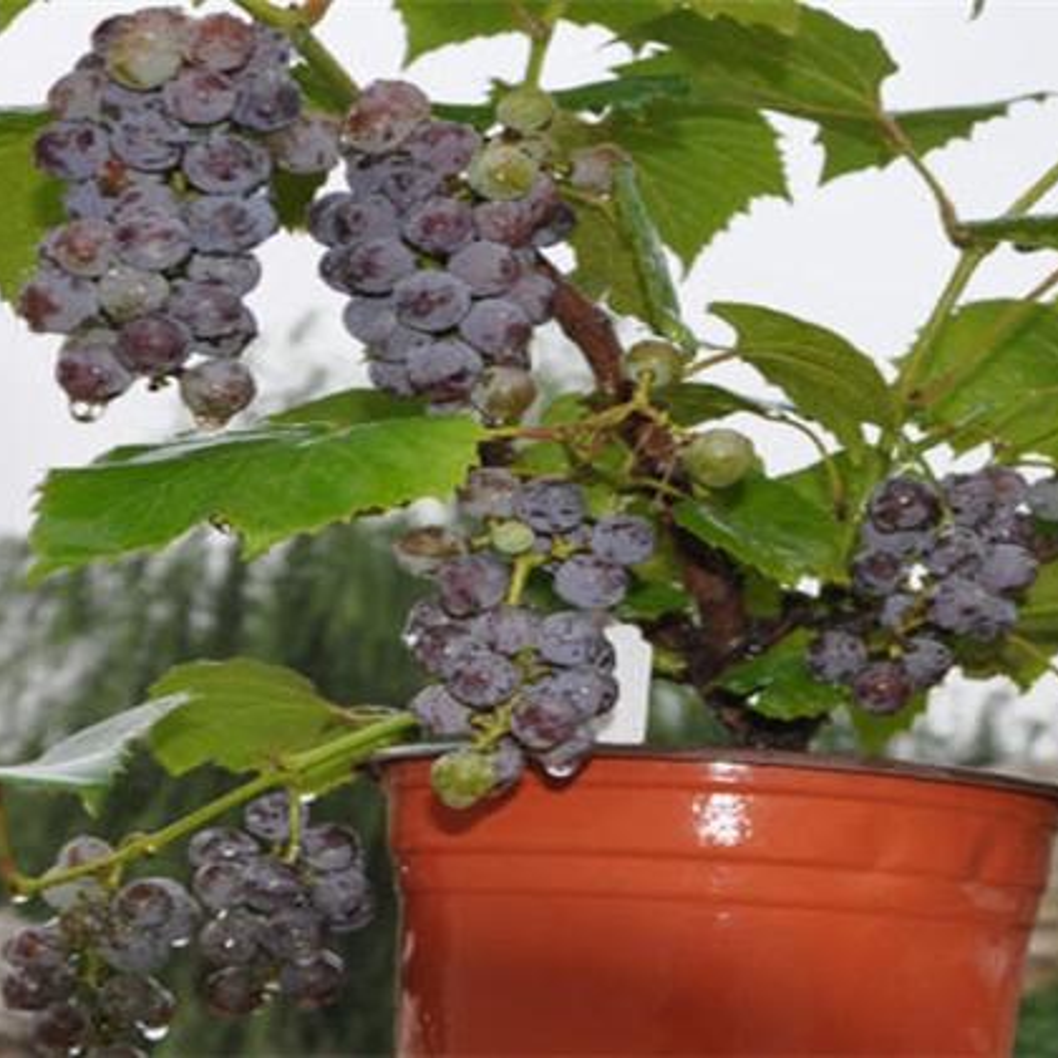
Given 240 centimetres, is the hanging grape bunch near column 444, row 248 nearer the camera than that? Answer yes or no.
Answer: yes
Estimate how far from the lens the pot rim is. Measure in centimetres. Leave out the unit.
Answer: 111.3
What distance separates the spot at pixel column 953, row 583 from the camera in centimetres? Leave out the unit.
Answer: 116.0
Work out how far the green leaf near column 248, row 487 is from the camera's viewpoint. Measure in centimetres. Leave out the unit.
Answer: 103.4
